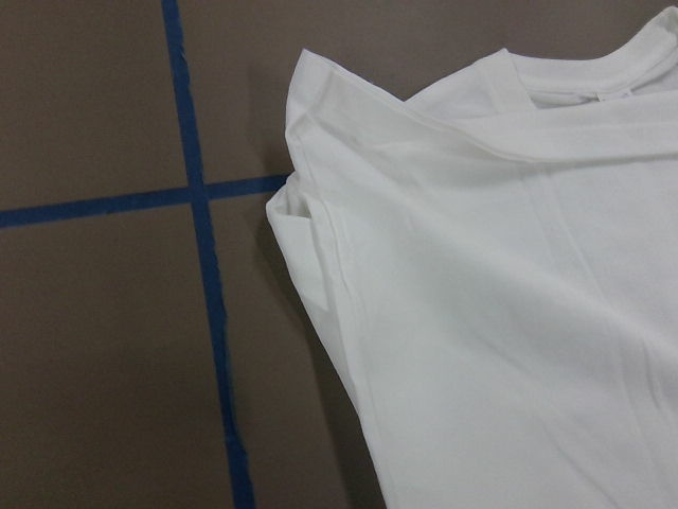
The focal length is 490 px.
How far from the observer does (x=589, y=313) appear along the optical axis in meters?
0.28

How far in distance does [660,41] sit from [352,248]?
0.29 meters

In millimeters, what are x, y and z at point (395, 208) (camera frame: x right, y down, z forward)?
(32, -28, 282)

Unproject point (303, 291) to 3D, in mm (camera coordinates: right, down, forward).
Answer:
(-20, 18, 267)

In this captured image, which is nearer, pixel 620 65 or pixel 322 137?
pixel 322 137

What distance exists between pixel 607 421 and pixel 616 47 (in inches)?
10.41

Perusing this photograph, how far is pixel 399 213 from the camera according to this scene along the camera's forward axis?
281mm

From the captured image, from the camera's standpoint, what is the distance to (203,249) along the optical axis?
0.891 ft

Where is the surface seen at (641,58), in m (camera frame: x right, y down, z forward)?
(0.217, -0.143, 0.352)

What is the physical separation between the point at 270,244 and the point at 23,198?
0.439 ft

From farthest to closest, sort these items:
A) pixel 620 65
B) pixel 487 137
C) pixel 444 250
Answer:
pixel 620 65
pixel 487 137
pixel 444 250

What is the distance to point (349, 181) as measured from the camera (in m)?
0.28

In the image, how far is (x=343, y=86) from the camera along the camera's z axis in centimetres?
28.6

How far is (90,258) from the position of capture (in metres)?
0.26

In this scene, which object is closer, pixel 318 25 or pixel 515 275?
pixel 515 275

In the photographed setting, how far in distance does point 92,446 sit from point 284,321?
0.11 meters

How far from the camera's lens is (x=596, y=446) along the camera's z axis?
0.27 meters

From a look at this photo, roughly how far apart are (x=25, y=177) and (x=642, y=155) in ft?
1.23

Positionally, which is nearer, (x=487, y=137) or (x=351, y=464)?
(x=351, y=464)

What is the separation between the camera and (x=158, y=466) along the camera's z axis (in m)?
0.24

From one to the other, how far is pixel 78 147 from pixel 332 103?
145 millimetres

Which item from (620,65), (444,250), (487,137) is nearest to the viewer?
(444,250)

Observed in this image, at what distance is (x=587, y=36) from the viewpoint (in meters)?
0.36
